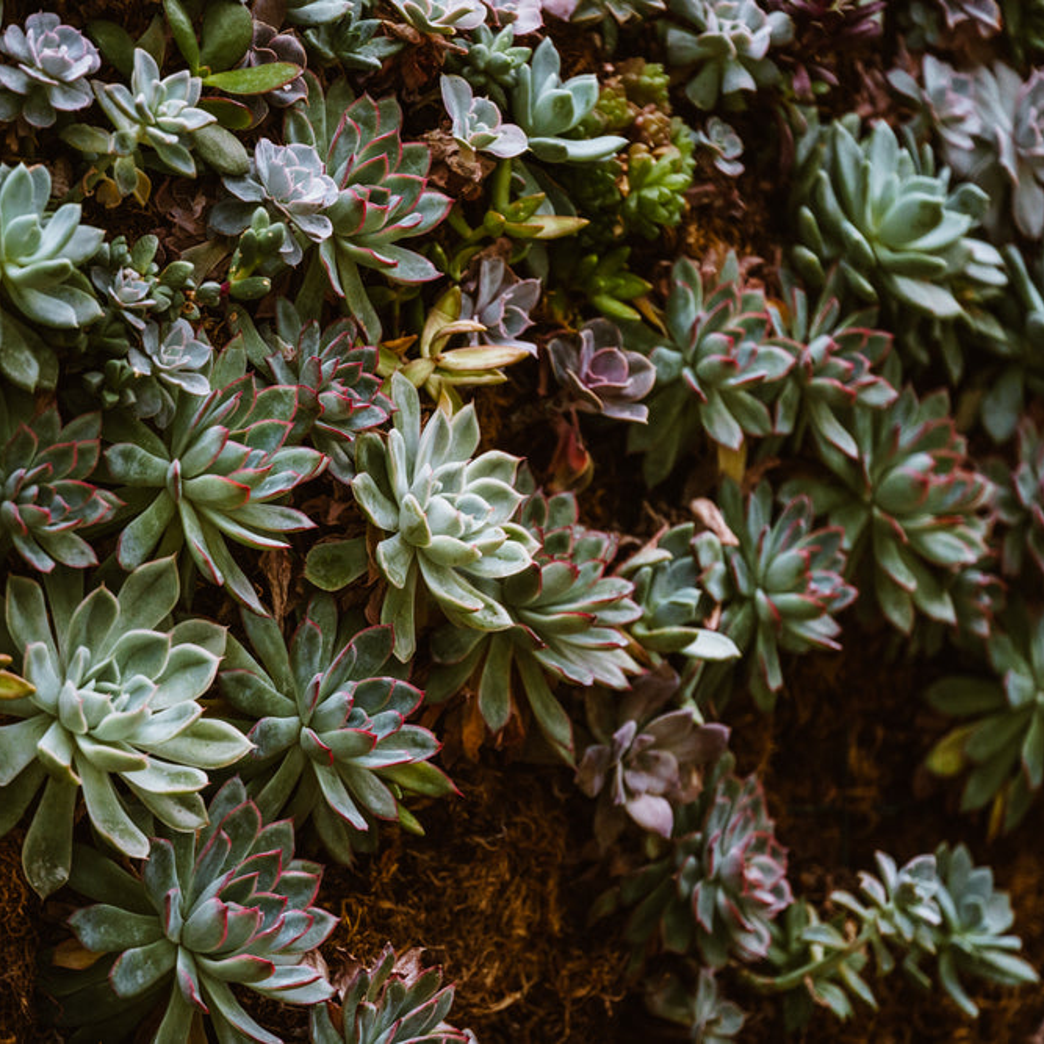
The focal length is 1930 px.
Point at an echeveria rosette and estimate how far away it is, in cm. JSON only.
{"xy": [102, 719], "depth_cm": 63.2}
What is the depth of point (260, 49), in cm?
68.3
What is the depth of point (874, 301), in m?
0.84
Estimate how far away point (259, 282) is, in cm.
67.4
